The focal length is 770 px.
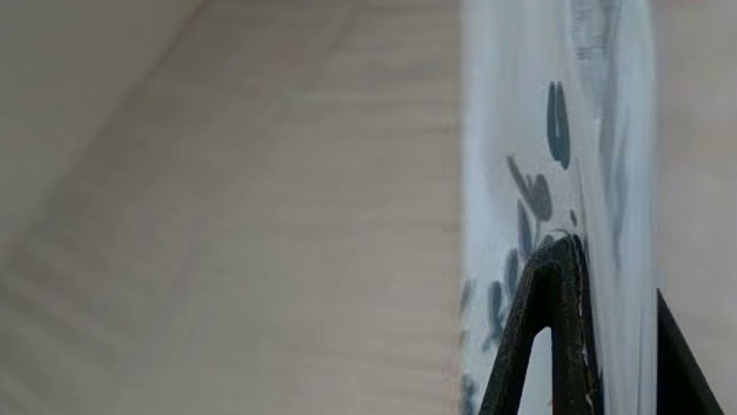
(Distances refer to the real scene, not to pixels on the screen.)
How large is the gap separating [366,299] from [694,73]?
11.6cm

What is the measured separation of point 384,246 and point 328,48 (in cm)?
11.1

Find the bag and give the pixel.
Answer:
(563,33)

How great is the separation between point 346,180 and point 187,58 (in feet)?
0.451

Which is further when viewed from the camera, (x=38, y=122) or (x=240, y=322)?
(x=38, y=122)

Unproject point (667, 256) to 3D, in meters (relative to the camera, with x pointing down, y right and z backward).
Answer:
(0.012, 0.074, -0.182)

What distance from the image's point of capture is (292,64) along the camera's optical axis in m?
0.326

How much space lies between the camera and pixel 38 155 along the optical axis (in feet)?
1.186

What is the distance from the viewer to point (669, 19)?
0.753 ft

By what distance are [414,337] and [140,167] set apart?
17.2 cm

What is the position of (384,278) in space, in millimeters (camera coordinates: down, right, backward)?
(21, 6, -231)

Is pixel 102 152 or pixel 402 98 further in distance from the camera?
pixel 102 152

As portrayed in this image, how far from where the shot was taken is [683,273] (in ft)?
0.579

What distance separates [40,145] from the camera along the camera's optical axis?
14.22 inches

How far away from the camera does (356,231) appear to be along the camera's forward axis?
25.0cm

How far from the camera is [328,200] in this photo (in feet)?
0.872

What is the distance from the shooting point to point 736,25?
0.698ft

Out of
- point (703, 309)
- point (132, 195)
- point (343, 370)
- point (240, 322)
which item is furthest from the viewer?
point (132, 195)
